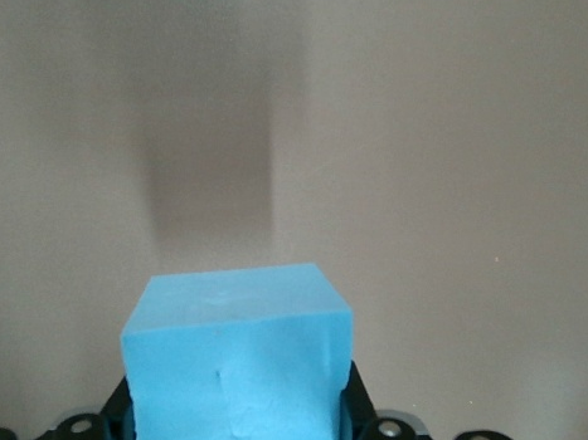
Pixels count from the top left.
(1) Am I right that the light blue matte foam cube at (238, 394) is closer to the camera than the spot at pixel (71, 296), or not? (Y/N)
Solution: Y
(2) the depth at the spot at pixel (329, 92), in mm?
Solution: It's roughly 259 mm from the lens.
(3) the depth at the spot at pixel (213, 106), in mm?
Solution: Around 249 mm.
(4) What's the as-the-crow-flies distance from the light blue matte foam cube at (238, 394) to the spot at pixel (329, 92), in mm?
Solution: About 176 mm apart.
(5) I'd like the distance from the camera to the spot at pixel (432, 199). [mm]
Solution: Close to 287 mm.
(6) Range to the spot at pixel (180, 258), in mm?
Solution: It's about 267 mm away.
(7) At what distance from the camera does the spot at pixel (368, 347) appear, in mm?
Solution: I'd estimate 304 mm.
